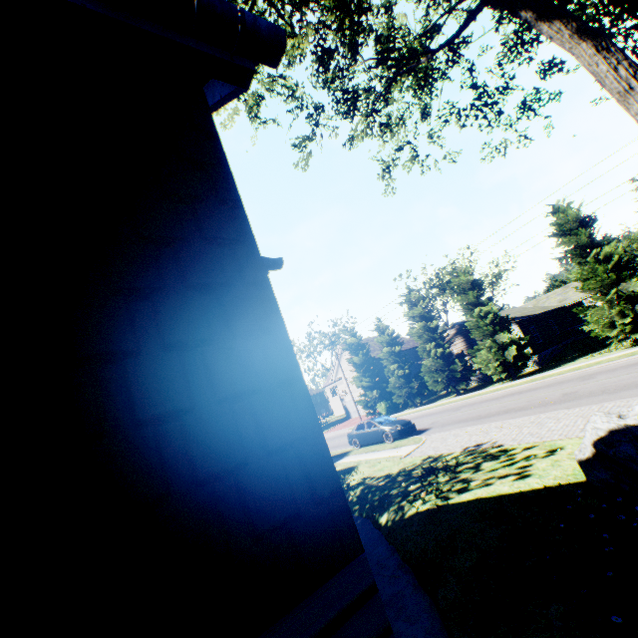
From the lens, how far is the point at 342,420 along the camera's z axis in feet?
172

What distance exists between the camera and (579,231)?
21.2 meters

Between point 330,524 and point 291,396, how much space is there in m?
0.62

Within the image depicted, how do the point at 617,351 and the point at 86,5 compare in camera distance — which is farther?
the point at 617,351

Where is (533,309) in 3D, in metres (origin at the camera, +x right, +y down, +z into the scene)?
(23.09, -1.02, 34.28)

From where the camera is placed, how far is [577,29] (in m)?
6.62

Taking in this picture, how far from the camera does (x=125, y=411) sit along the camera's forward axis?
1.27 metres

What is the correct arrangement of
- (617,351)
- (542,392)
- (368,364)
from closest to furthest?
1. (542,392)
2. (617,351)
3. (368,364)

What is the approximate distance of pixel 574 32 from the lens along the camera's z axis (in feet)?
21.8

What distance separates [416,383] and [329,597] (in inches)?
1383

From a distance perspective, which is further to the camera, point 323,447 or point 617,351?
point 617,351

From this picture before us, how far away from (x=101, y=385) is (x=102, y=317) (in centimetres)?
30

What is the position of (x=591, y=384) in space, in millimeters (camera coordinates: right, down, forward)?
(12613, 3021, 14758)

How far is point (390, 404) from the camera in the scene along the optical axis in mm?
37188

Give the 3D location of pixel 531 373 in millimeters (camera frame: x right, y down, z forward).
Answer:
(17576, 4487, 26344)

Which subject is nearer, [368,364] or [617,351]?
[617,351]

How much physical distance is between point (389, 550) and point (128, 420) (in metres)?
9.18

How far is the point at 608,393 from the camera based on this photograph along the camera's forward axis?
1220cm

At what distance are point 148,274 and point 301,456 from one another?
116 centimetres

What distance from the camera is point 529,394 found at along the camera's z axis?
17984 mm

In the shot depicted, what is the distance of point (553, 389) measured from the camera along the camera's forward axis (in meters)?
16.9

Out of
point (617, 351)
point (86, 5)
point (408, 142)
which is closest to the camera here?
point (86, 5)

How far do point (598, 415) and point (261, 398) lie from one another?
25.6 feet
